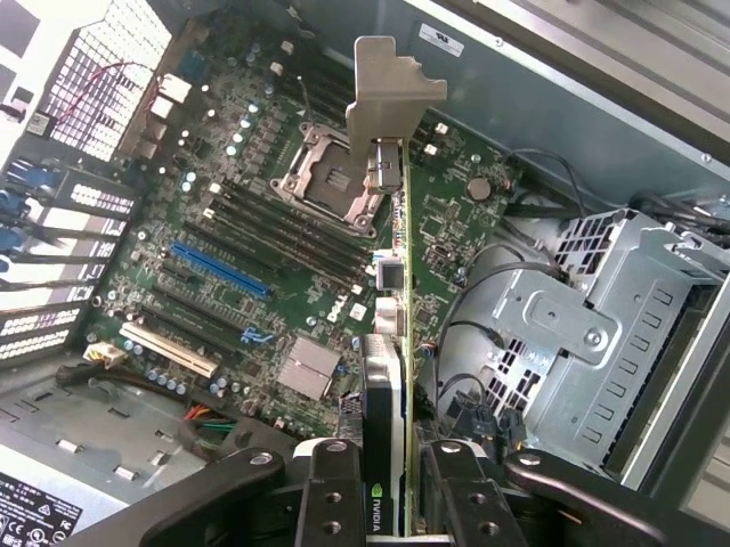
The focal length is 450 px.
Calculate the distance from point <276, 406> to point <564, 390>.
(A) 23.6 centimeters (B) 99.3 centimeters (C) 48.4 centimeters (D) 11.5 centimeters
(A)
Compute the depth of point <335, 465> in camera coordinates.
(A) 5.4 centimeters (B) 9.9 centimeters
(B)
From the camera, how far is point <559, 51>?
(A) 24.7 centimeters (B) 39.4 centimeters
(A)
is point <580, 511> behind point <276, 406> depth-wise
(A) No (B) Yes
(A)
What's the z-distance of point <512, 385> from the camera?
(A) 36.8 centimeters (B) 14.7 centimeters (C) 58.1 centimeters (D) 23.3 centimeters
(A)
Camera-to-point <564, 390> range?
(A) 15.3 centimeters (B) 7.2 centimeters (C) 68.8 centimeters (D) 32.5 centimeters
(D)
